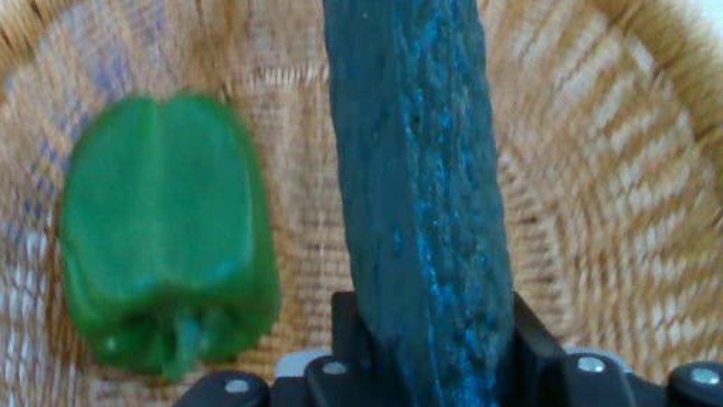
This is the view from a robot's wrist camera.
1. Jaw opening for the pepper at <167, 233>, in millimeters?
Somewhere near 62 mm.
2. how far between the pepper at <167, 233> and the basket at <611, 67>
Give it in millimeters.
My estimate is 171 mm.
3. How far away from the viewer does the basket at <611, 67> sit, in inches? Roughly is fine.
The camera is 12 in from the basket at <611, 67>.
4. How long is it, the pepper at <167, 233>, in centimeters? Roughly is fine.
Best guess, 9 cm.
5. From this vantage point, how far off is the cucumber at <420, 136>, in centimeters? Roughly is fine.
Looks like 14 cm.
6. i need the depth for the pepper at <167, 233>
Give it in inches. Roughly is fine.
About 10 in.
